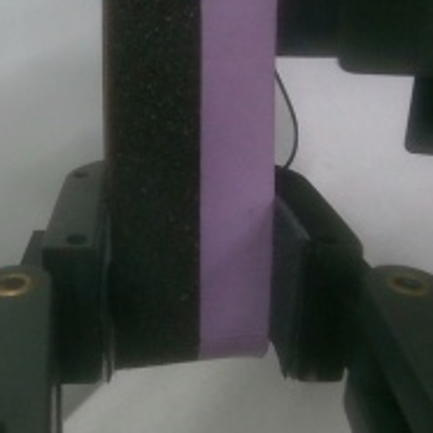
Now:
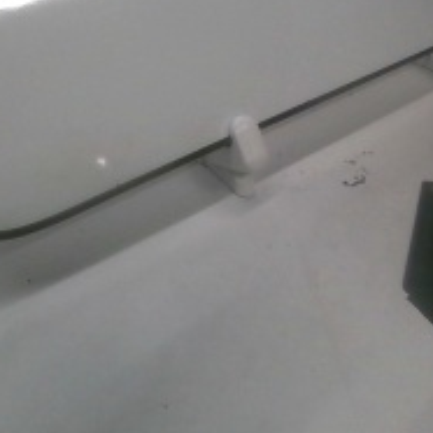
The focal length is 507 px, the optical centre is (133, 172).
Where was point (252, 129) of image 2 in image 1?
out of view
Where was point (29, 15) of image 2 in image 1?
out of view
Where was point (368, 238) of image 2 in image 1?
out of view
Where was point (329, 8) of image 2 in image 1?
hidden
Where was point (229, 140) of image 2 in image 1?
out of view
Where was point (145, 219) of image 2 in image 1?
out of view
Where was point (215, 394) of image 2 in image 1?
out of view
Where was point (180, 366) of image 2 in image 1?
out of view
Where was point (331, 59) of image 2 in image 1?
hidden
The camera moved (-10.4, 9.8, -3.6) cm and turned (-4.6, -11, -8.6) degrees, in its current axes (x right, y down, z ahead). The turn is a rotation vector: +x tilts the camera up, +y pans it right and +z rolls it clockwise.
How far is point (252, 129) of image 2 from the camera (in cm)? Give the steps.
Same point in image 1: out of view, so can't triangulate
Depth by eye ~ 20.5 cm
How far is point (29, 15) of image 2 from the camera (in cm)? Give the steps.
Same point in image 1: out of view, so can't triangulate
Depth by eye ~ 17.1 cm
